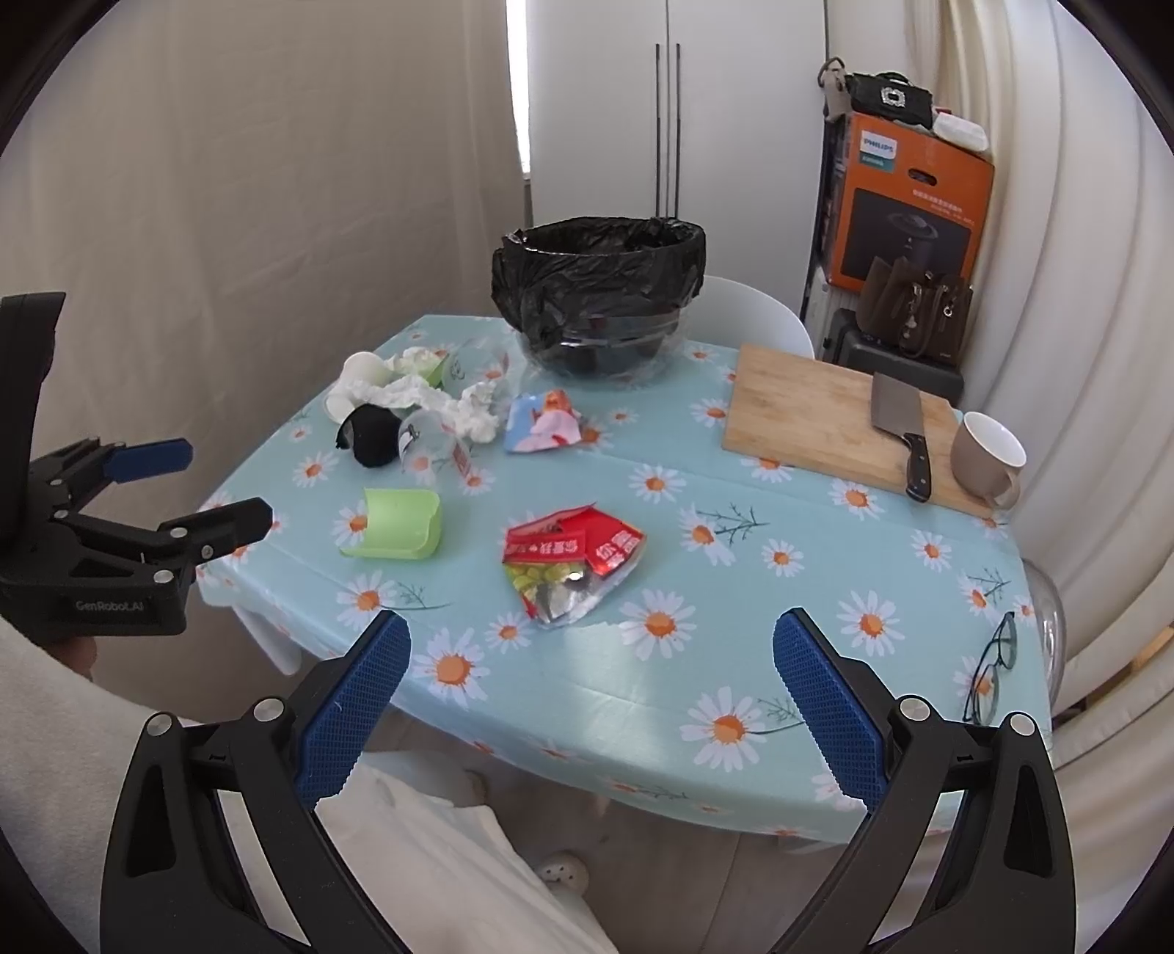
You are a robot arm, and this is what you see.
1. Does the red snack wrapper at (569, 561) come in narrower than 30 cm?
Yes
2. does moving the black bag at (602, 293) to the white chair at (742, 312) mean bringing it closer to the camera or farther from the camera?
farther
3. Please state how far the black bag at (602, 293) has to travel left/right, up/down and forward/back, in directions relative to the camera, to get to the red snack wrapper at (569, 561). Report lengths in centimetres. Positive means right and up and forward.
-3.1, -26.4, -8.4
4. Which direction on screen, down or up, brings the white chair at (742, 312) to the red snack wrapper at (569, 561)?
down
